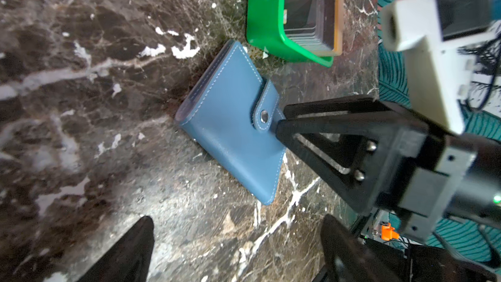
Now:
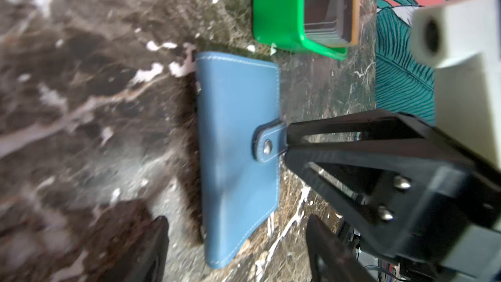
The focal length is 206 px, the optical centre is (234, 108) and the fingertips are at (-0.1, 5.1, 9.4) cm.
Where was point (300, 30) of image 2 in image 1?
[280, 28]
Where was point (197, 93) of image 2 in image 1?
[192, 74]
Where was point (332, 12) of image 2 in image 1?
[312, 19]
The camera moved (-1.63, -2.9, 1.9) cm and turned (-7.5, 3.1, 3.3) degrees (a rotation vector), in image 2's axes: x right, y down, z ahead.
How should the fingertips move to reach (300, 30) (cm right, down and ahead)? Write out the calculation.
Match in image 1: (280, 28)
Lens distortion: small
Without the rotation = (280, 28) rotated by (7.5, -3.1, -3.3) degrees = (265, -6)
Shift in y = -6 - 30 = -36 px
Pixels from centre = -6 - 108 = -114 px
Depth = (focal length * move down - pixels from centre * move ahead) / shift = (206 * (-2.9) - (-114) * 1.9) / (-36) = (-597.4 - (-216.6)) / (-36) = -380.8 / (-36) = 10.6 cm
Right of the camera ~ 3.4 cm
Down from the camera ~ -3.8 cm
Offset = (right, down, depth) - fingertips = (3.4, -3.8, 10.6) - (-0.1, 5.1, 9.4) = (3.5, -8.9, 1.2) cm
Would the fingertips close on that exact spot? no
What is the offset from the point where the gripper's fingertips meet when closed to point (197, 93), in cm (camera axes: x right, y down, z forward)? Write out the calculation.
Match in image 1: (192, 74)
Lens distortion: small
Without the rotation = (192, 74) rotated by (7.5, -3.1, -3.3) degrees = (176, 48)
Shift in y = 48 - 93 = -45 px
Pixels from centre = 48 - 108 = -60 px
Depth = (focal length * move down - pixels from centre * move ahead) / shift = (206 * (-2.9) - (-60) * 1.9) / (-45) = (-597.4 - (-114)) / (-45) = -483.4 / (-45) = 10.7 cm
Right of the camera = (x - centre x) * depth / focal length = (197 - 234) * 10.7 / 206 = -1.9 cm
Down from the camera = (y - centre y) * depth / focal length = (93 - 108) * 10.7 / 206 = -0.8 cm
Offset = (right, down, depth) - fingertips = (-1.9, -0.8, 10.7) - (-0.1, 5.1, 9.4) = (-1.8, -5.9, 1.3) cm
Would the fingertips close on that exact spot? no
